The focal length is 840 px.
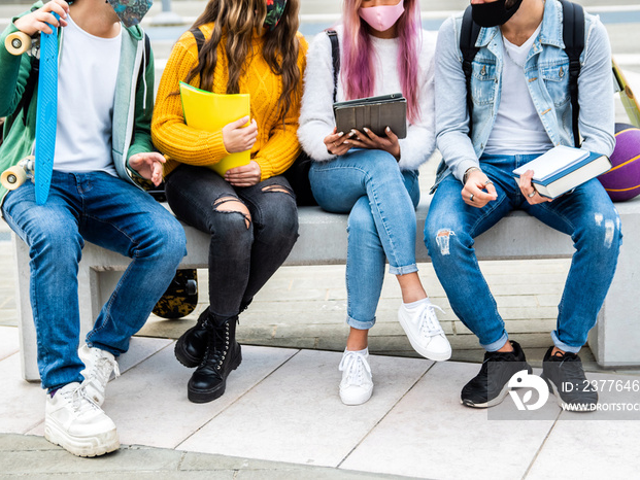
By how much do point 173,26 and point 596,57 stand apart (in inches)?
570

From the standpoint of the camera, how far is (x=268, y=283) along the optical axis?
15.1 ft

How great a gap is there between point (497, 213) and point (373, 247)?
493 mm

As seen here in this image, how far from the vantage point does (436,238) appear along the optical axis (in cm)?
286

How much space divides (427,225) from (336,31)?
0.89 m

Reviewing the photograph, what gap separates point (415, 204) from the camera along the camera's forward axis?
11.0ft

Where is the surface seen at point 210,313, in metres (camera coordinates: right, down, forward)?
(-0.40, 0.27, 3.09)

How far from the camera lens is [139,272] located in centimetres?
292

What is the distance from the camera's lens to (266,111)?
10.7 ft

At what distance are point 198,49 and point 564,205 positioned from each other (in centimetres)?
145

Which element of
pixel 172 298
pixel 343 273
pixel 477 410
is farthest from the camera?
pixel 343 273

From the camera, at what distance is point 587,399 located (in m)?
2.89

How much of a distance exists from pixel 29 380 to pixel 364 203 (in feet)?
4.87

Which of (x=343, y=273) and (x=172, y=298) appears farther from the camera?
(x=343, y=273)

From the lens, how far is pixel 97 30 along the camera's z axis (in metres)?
3.07

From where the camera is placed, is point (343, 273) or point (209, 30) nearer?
point (209, 30)

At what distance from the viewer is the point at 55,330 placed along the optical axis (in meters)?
2.67

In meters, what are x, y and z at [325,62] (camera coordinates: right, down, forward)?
(0.02, -0.68, 3.23)

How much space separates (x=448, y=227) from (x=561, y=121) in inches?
26.7

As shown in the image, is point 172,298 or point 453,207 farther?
point 172,298

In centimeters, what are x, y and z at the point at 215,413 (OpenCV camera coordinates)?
(-37, 61, 297)

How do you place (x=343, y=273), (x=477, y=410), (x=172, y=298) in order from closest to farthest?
1. (x=477, y=410)
2. (x=172, y=298)
3. (x=343, y=273)

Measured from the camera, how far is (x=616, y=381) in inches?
123
